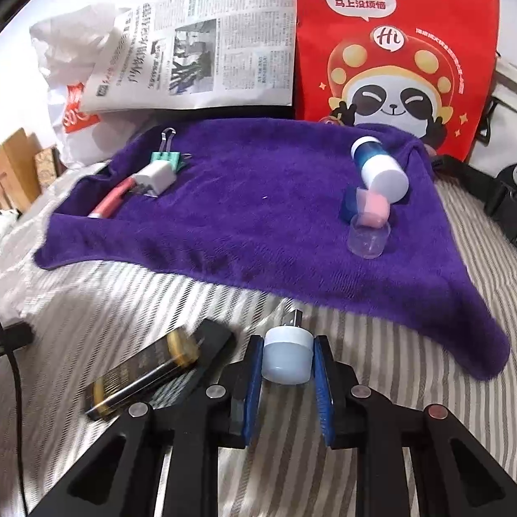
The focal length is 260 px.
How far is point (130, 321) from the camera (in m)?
0.14
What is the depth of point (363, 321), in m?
0.14
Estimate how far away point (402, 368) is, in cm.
12.2
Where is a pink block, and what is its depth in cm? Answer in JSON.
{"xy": [374, 208], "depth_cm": 17.3}
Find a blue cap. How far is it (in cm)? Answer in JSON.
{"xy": [349, 204], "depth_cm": 17.7}
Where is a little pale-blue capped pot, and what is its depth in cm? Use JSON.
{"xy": [286, 358], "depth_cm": 10.4}
